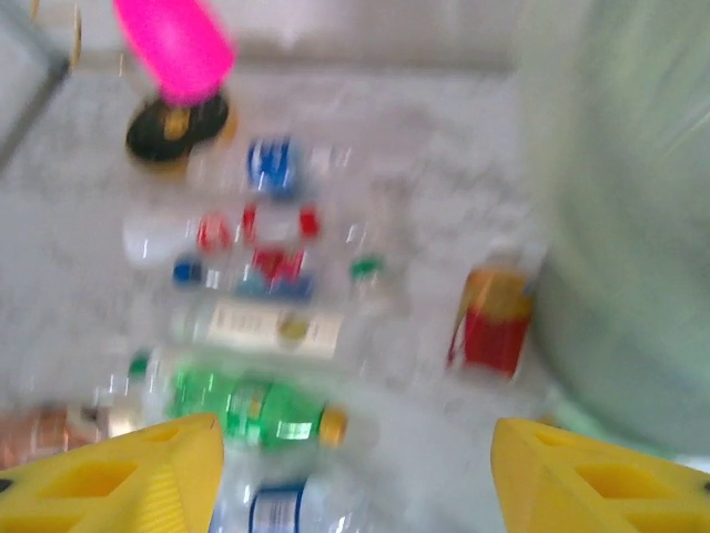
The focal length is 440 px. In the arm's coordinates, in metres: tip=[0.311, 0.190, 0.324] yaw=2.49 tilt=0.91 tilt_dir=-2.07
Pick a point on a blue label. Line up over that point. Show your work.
Blue label: pixel (274, 511)
Going straight down, the gripper lands at: (429, 477)
Error right in the image ~ -0.114 m
Error up in the image ~ -0.025 m
Image right, in the arm's axes = (cos(yaw), sin(yaw)) = (cos(2.49), sin(2.49)) = (-0.795, 0.606)
Image up, in the arm's axes = (-sin(yaw), cos(yaw)) = (-0.606, -0.795)
Move = error right * image right + error up * image up = -0.114 * (-0.795, 0.606) + (-0.025) * (-0.606, -0.795) = (0.106, -0.049) m
Goal = tip + move = (0.311, 0.190) + (0.106, -0.049) = (0.417, 0.141) m
Length of the move = sqrt(0.106**2 + (-0.049)**2) = 0.117 m
Lined up before the move (within 0.02 m)? 0.117 >= 0.02, so no
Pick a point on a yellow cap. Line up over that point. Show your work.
Yellow cap: pixel (334, 421)
Going straight down, the gripper lands at: (429, 477)
Error right in the image ~ -0.072 m
Error up in the image ~ 0.040 m
Image right, in the arm's axes = (cos(yaw), sin(yaw)) = (cos(2.49), sin(2.49)) = (-0.795, 0.606)
Image up, in the arm's axes = (-sin(yaw), cos(yaw)) = (-0.606, -0.795)
Move = error right * image right + error up * image up = -0.072 * (-0.795, 0.606) + 0.040 * (-0.606, -0.795) = (0.033, -0.075) m
Goal = tip + move = (0.311, 0.190) + (0.033, -0.075) = (0.344, 0.115) m
Length of the move = sqrt(0.033**2 + (-0.075)**2) = 0.082 m
Lined up before the move (within 0.02 m)? 0.082 >= 0.02, so no
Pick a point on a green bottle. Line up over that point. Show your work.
Green bottle: pixel (267, 413)
Going straight down, the gripper lands at: (429, 477)
Error right in the image ~ -0.124 m
Error up in the image ~ 0.045 m
Image right, in the arm's axes = (cos(yaw), sin(yaw)) = (cos(2.49), sin(2.49)) = (-0.795, 0.606)
Image up, in the arm's axes = (-sin(yaw), cos(yaw)) = (-0.606, -0.795)
Move = error right * image right + error up * image up = -0.124 * (-0.795, 0.606) + 0.045 * (-0.606, -0.795) = (0.071, -0.111) m
Goal = tip + move = (0.311, 0.190) + (0.071, -0.111) = (0.382, 0.079) m
Length of the move = sqrt(0.071**2 + (-0.111)**2) = 0.132 m
Lined up before the move (within 0.02 m)? 0.132 >= 0.02, so no
